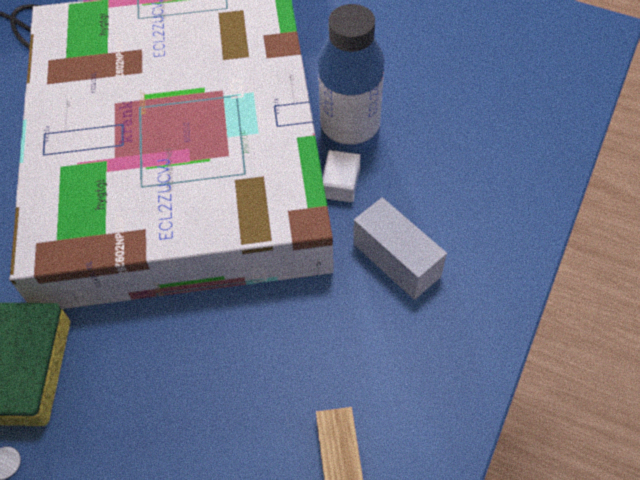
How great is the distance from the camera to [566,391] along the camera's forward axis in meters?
1.170

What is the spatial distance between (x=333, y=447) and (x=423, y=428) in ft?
0.192

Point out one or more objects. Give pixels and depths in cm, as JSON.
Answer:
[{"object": "box", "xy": [165, 152], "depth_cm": 51.6}]

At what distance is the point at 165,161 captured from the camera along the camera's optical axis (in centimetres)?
51.2

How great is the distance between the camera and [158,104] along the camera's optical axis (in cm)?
53.9

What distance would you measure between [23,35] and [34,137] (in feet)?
0.549

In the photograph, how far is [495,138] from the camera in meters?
0.576

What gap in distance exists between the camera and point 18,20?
65.0cm

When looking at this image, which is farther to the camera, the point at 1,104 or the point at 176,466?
the point at 1,104

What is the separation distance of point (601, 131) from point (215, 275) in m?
0.313

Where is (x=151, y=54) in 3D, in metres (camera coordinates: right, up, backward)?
(-0.126, 0.139, -0.565)

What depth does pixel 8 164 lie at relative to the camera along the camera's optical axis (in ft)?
1.883

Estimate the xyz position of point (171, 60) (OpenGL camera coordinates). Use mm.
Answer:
(-110, 133, -561)

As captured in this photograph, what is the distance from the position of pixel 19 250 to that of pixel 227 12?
0.243 m

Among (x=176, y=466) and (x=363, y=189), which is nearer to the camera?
(x=176, y=466)

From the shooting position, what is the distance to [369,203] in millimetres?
548

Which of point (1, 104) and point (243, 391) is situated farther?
point (1, 104)

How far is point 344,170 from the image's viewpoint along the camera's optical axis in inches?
21.26
